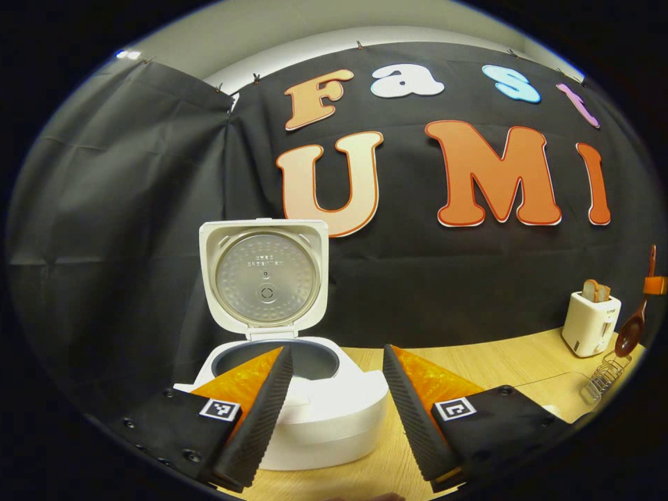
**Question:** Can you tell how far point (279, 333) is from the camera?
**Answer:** Depth: 41.2 centimetres.

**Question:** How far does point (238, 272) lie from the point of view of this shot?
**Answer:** About 38.0 centimetres from the camera.

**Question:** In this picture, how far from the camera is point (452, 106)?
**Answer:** Looks like 41.4 centimetres.

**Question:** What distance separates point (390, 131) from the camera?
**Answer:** Close to 47.2 centimetres.

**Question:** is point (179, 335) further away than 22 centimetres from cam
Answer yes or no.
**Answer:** Yes

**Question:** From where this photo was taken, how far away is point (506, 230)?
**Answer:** It's 39.5 centimetres away.

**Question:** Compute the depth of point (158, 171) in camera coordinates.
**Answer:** Point (158, 171) sits about 50.5 centimetres away.

